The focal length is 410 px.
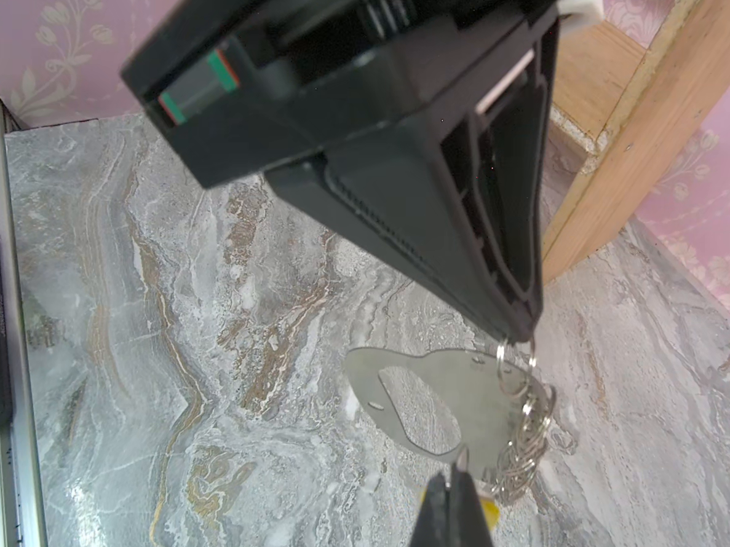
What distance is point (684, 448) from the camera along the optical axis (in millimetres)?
382

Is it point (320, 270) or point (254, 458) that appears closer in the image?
point (254, 458)

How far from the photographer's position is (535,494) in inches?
14.22

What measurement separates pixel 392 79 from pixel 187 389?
405mm

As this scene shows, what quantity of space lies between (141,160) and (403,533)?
494mm

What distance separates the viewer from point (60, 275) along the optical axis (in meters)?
0.473

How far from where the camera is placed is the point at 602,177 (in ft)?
1.090

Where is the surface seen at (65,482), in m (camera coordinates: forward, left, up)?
(0.372, 0.219, -0.147)

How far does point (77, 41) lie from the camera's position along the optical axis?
59.7 centimetres

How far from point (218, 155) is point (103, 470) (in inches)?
14.47

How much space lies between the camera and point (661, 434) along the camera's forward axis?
389 millimetres

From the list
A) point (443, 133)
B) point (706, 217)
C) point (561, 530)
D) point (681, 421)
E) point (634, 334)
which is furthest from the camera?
point (706, 217)

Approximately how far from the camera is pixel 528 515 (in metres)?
0.352

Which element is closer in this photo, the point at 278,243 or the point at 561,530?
the point at 561,530

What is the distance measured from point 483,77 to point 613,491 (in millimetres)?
428

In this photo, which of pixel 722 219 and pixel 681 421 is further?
pixel 722 219

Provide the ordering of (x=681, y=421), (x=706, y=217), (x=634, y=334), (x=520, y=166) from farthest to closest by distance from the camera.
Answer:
(x=706, y=217), (x=634, y=334), (x=681, y=421), (x=520, y=166)

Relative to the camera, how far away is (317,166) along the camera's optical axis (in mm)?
79

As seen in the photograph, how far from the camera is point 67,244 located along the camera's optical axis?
1.616ft

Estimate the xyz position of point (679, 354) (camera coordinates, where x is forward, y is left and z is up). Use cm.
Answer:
(44.1, -38.2, -9.3)

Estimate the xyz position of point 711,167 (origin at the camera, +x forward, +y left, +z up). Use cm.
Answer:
(46.5, -45.6, 13.1)

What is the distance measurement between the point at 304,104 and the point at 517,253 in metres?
0.071

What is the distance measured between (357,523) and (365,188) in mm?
345
